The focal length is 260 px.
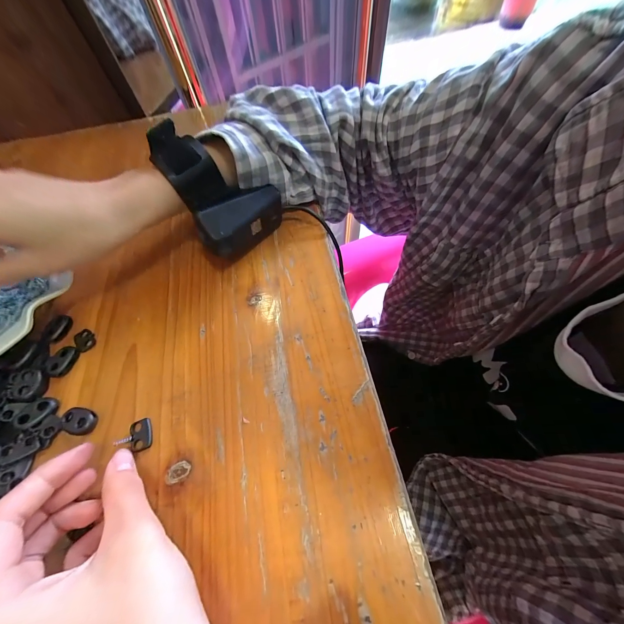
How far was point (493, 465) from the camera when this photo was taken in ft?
0.820

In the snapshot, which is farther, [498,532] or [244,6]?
[244,6]

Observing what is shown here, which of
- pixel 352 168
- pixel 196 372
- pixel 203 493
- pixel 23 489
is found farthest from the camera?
pixel 352 168

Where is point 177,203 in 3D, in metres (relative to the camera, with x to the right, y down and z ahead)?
(-0.098, -0.079, 0.193)

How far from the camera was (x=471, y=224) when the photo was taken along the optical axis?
231mm

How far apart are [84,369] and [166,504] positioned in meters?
0.113

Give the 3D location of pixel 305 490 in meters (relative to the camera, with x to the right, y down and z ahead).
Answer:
(-0.004, 0.097, 0.143)

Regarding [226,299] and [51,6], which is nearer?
[226,299]

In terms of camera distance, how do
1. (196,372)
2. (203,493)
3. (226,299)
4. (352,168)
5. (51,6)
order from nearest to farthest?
(203,493) → (196,372) → (226,299) → (352,168) → (51,6)

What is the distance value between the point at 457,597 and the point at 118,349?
50.5 cm

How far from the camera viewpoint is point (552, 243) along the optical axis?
0.536ft

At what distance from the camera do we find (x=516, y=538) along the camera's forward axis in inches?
9.59

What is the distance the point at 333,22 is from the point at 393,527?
0.668 metres

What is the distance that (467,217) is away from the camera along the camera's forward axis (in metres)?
0.228

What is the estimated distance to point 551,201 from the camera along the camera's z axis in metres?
0.176

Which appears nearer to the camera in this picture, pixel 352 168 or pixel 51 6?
pixel 352 168

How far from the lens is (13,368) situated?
0.185 m

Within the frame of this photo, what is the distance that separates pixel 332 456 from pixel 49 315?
9.22 inches

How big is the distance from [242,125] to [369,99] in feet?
0.363

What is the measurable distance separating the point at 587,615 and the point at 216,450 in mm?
239

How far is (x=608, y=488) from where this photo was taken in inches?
5.89

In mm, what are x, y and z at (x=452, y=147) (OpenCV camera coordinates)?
(104, -122, 197)

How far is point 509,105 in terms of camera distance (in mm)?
175
